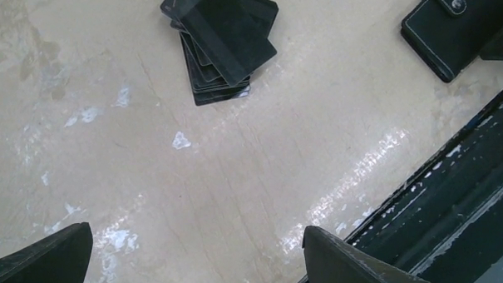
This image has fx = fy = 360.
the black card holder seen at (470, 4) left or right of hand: right
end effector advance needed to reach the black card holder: 0.275 m
